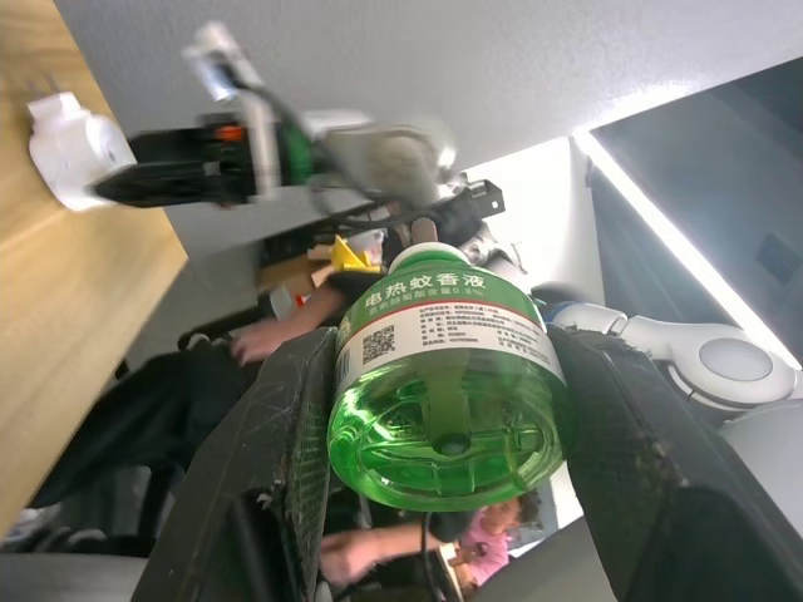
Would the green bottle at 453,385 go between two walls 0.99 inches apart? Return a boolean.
false
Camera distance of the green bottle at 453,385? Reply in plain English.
Along the camera's viewing axis, the green bottle at 453,385 is 0.076 meters out.
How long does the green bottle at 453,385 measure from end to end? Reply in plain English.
Based on the photo, the length of the green bottle at 453,385 is estimated at 0.056 meters.
